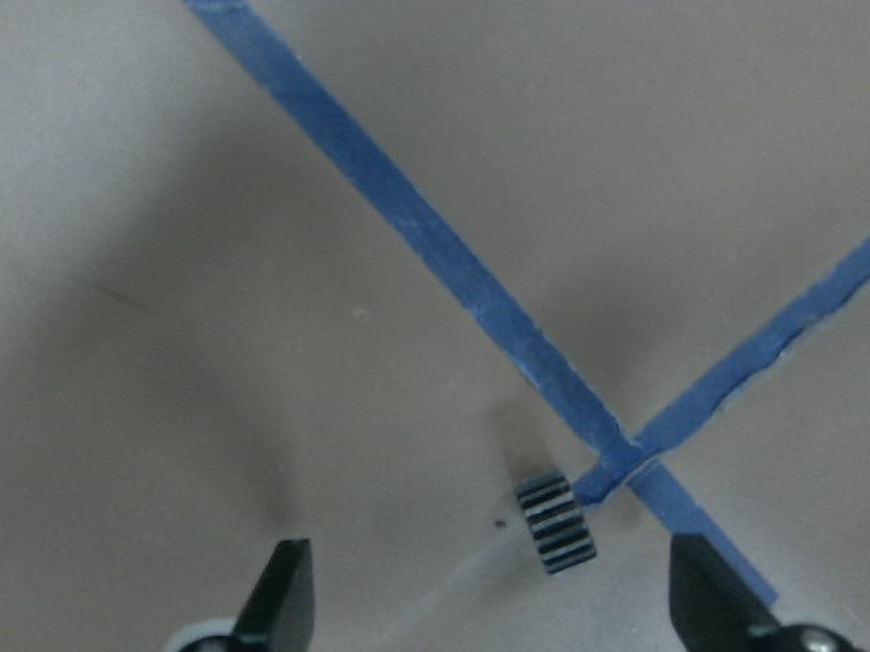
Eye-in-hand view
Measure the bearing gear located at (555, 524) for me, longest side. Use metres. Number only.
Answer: 0.023
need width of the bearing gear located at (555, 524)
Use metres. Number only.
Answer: 0.013
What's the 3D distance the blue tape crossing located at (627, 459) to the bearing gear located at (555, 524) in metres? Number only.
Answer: 0.024
